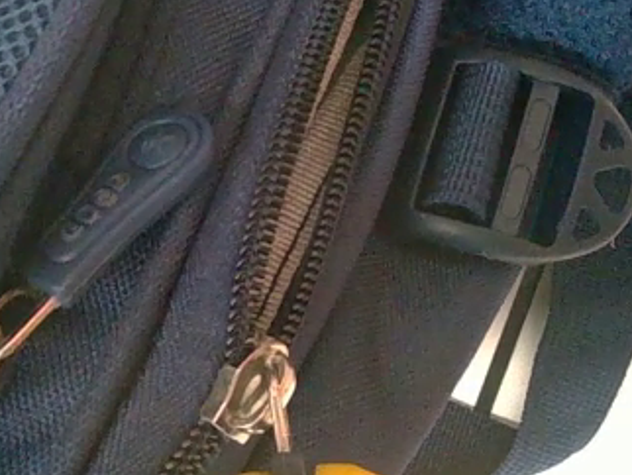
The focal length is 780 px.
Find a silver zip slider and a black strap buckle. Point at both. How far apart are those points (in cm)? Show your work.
Silver zip slider: pixel (232, 405), depth ≈ 10.1 cm
Black strap buckle: pixel (521, 169), depth ≈ 12.3 cm
Difference across the image ≈ 5.4 cm
Depth difference = 12.3 − 10.1 = 2.2 cm
Straight-line distance = √(difference across the image² + depth difference²) = √(5.4² + 2.2²) = 5.8 cm
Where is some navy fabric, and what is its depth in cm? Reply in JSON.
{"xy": [474, 454], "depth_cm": 17.0}
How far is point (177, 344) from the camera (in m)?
0.101
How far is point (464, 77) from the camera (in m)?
0.123
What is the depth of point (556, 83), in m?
0.122
